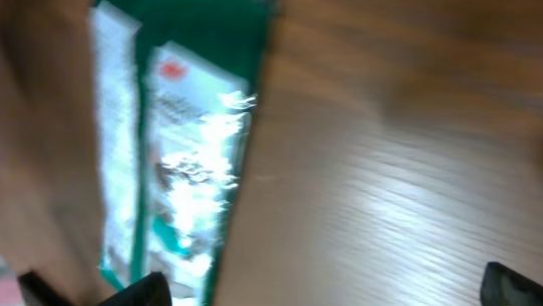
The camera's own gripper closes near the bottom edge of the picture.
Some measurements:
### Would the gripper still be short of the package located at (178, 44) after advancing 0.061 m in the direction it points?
Yes.

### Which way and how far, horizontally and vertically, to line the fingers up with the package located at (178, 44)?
The planar move that aligns the end effector with the package located at (178, 44) is 0.076 m to the left and 0.063 m up.

